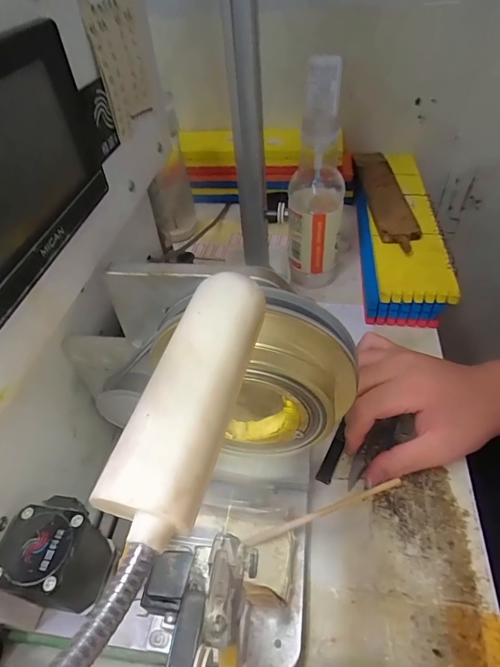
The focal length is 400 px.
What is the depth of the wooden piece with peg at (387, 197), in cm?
55.6
